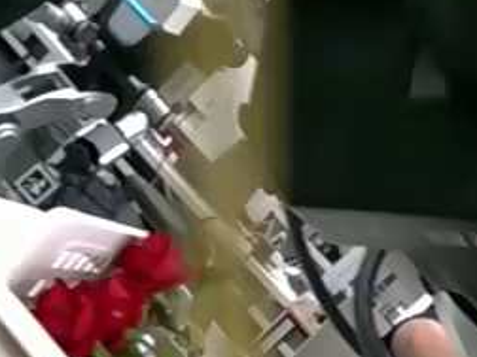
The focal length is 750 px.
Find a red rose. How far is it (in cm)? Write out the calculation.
Position in the image: (156, 261)
Edge pixels: (137, 242), (171, 287)
Apparent size = sqrt((171 - 137)^2 + (287 - 242)^2) = 56 px
Physical size ≈ 6.3 cm
Distance = focal length * physical size / apparent size = 750 * 6.3 / 56 = 84.4 cm
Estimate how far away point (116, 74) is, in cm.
224.3
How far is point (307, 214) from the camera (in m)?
0.12
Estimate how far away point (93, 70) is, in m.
2.26
